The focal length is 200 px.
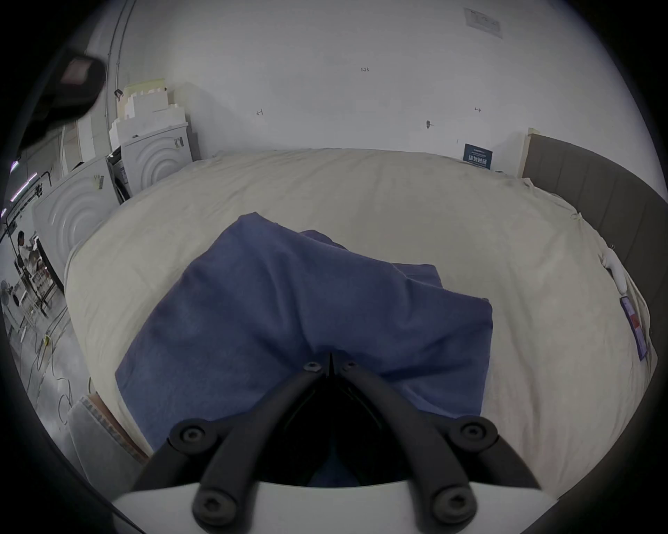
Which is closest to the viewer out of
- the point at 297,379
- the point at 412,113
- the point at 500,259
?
the point at 297,379

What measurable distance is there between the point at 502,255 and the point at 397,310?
22.6 cm

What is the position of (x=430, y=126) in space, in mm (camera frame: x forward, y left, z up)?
(776, -497, 731)

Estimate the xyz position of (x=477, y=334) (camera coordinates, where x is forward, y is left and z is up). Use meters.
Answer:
(0.108, -0.099, -0.046)

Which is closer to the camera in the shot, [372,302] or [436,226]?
[372,302]

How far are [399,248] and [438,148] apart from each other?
38.76 inches

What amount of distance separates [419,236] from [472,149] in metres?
1.007

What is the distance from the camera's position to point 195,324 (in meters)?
0.120

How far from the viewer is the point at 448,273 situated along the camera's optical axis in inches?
7.62

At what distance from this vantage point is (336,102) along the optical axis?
823 mm

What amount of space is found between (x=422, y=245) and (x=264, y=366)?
0.216 m

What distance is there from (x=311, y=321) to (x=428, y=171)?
628mm

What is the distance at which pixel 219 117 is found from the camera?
3.232ft

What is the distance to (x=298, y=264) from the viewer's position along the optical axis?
134 mm

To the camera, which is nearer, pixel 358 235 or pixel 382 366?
pixel 382 366

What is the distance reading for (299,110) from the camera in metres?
0.892

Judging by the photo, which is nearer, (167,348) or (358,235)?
(167,348)

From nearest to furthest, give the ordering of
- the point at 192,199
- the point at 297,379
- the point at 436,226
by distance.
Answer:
the point at 297,379, the point at 436,226, the point at 192,199

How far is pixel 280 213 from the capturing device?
298 mm

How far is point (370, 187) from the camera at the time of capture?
0.386 metres

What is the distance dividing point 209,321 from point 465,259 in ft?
0.890

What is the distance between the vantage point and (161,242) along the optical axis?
255 mm

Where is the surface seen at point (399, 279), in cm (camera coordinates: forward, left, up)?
(12.4, -4.2, -0.8)
